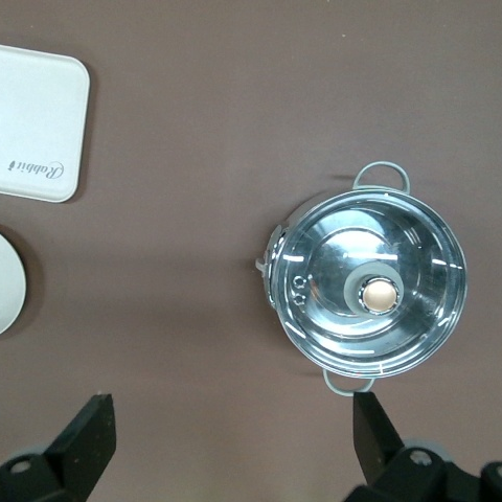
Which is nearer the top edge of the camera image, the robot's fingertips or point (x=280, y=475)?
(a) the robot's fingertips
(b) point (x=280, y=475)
(a) the robot's fingertips
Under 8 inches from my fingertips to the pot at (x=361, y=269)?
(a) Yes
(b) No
(b) No
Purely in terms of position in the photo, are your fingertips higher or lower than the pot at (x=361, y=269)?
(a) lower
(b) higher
(a) lower
